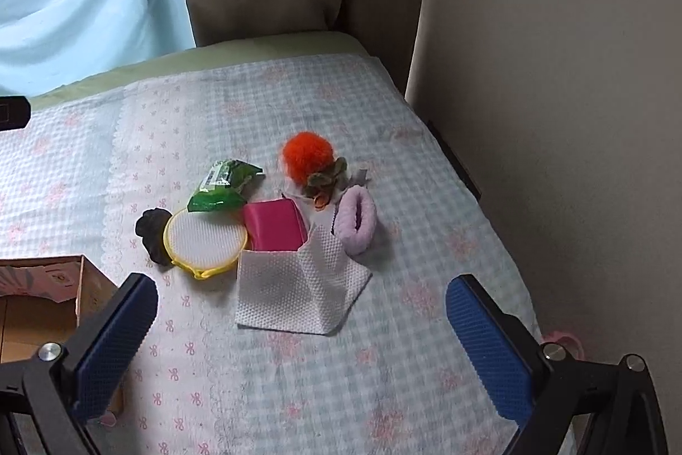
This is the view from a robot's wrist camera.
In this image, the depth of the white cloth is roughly 0.384 m.
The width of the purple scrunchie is 0.050 m.
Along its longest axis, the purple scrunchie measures 0.085 m.
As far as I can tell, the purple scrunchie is 0.409 m from the camera.
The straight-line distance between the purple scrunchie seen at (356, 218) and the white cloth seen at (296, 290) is 0.112 m.
